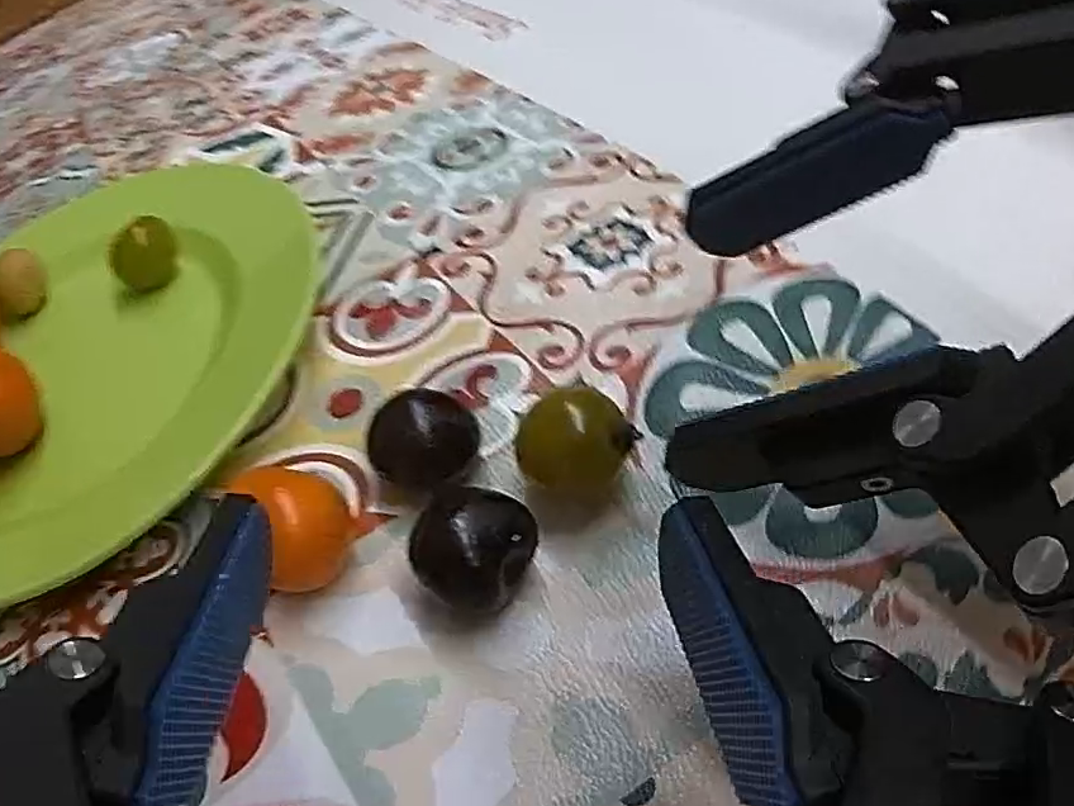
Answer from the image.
- estimated width of the green fruit near (574, 441) (centimetres): 2.6
